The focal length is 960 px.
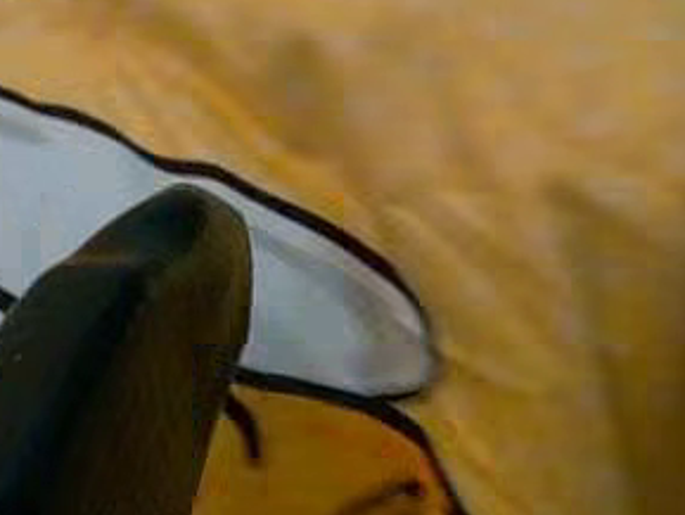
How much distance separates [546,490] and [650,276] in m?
0.073

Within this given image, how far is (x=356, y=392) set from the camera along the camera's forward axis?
318 mm

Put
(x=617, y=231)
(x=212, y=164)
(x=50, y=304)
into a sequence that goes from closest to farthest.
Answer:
(x=50, y=304), (x=617, y=231), (x=212, y=164)

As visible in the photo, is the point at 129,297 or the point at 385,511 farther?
the point at 385,511

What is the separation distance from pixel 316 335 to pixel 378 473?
0.048 metres

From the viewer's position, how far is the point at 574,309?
282mm

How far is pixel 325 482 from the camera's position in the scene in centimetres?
32.1

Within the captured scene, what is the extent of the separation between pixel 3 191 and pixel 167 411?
0.898 feet

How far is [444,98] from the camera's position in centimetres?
30.6

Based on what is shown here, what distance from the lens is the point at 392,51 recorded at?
0.316 metres

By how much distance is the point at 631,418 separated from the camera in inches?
11.34

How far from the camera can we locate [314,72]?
32.9 centimetres

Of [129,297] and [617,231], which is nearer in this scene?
[129,297]

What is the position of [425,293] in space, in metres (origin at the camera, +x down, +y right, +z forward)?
(0.012, 0.028, 0.317)

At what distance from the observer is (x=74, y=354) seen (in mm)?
72

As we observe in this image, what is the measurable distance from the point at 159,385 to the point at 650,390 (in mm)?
233

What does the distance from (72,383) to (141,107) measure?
0.296m

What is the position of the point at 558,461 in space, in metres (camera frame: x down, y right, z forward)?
(0.062, 0.066, 0.294)

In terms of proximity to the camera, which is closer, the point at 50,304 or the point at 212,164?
the point at 50,304

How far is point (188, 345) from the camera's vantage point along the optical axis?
90 mm

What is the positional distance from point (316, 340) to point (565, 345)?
0.081 metres

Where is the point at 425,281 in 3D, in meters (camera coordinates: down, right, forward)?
(0.008, 0.027, 0.316)

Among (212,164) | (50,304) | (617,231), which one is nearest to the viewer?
(50,304)
